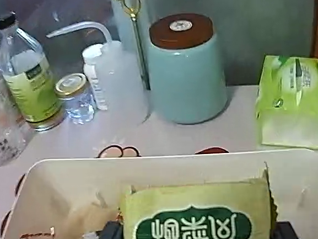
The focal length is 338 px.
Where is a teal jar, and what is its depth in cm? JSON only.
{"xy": [186, 75], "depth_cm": 43.5}
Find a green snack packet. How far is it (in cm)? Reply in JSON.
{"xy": [195, 238], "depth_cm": 10.2}
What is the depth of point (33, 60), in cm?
44.9
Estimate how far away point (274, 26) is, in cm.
51.9
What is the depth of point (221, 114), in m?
0.502
